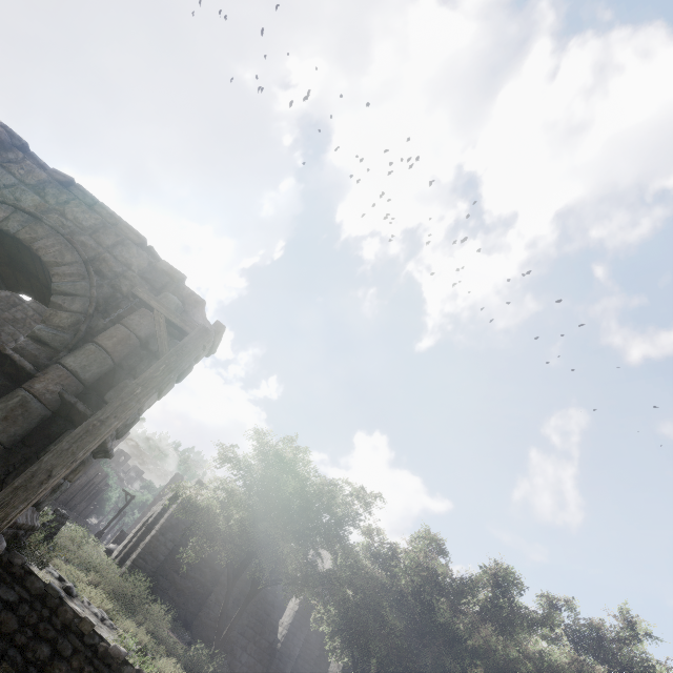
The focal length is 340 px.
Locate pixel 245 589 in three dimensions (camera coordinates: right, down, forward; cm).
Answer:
(-547, 1521, 2023)

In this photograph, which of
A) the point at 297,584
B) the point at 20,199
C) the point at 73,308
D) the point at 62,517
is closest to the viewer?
the point at 73,308

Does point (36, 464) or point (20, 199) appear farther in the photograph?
point (20, 199)

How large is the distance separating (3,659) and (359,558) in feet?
46.0

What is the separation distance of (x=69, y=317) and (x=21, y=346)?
3.04ft

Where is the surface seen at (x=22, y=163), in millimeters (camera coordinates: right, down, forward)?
(-7368, -4060, 7898)

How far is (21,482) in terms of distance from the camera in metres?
3.92

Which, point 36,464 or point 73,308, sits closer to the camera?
point 36,464

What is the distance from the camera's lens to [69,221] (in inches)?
306

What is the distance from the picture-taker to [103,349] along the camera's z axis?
6.54 m

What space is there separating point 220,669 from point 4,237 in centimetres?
1621

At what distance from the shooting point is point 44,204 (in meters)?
7.68

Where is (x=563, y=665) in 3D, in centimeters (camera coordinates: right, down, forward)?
(1017, 1475, 1510)

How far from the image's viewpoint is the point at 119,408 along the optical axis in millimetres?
4711

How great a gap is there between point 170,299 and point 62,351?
2.24 meters

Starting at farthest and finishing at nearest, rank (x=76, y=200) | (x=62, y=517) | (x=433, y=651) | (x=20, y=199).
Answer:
1. (x=62, y=517)
2. (x=433, y=651)
3. (x=76, y=200)
4. (x=20, y=199)

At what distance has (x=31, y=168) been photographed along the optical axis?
7.93m

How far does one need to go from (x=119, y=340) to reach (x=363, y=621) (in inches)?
523

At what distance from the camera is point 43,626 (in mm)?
4867

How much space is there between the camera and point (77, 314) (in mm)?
6855

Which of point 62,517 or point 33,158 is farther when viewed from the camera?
point 62,517

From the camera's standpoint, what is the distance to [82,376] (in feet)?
20.3

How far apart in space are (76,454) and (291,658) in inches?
932
